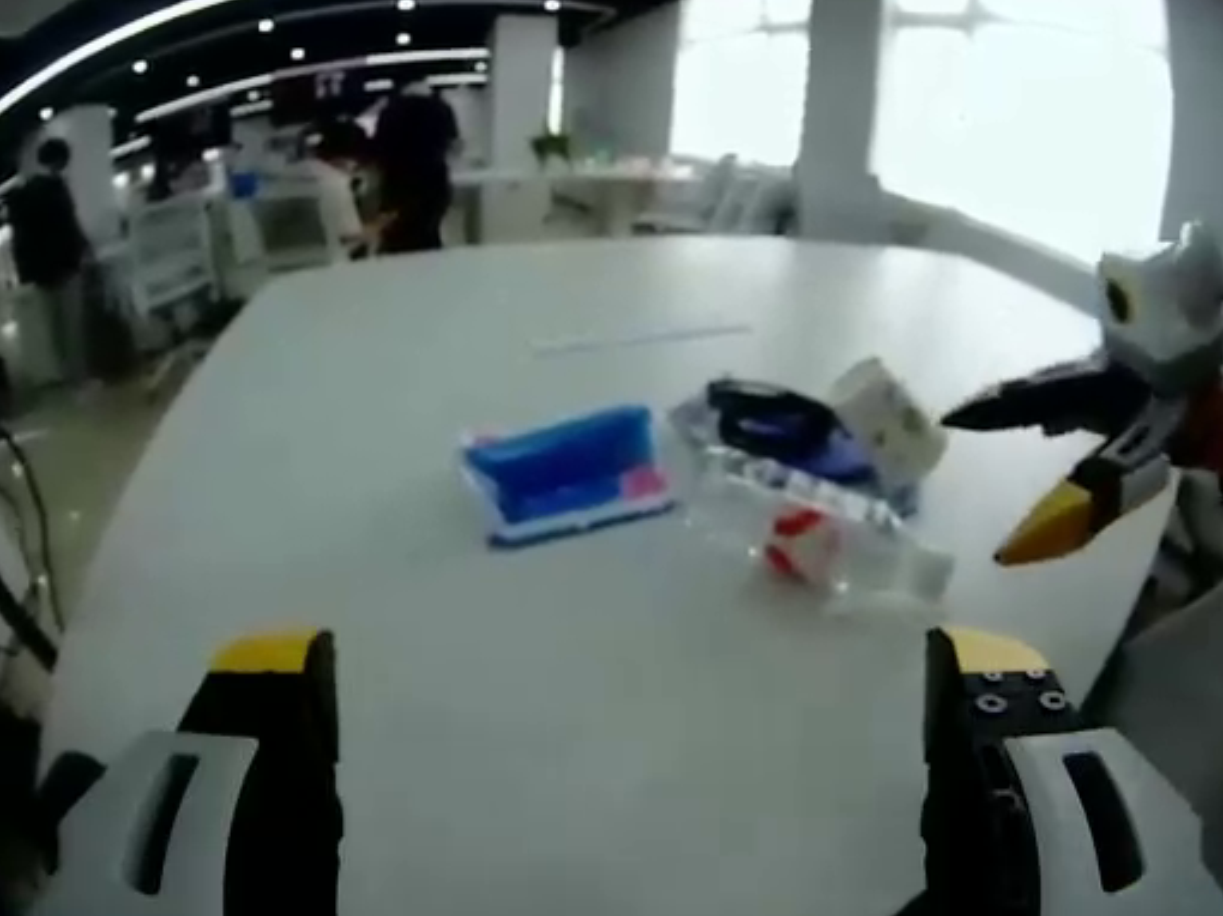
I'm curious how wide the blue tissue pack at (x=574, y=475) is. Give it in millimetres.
73 millimetres

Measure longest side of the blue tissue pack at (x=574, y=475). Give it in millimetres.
125 millimetres

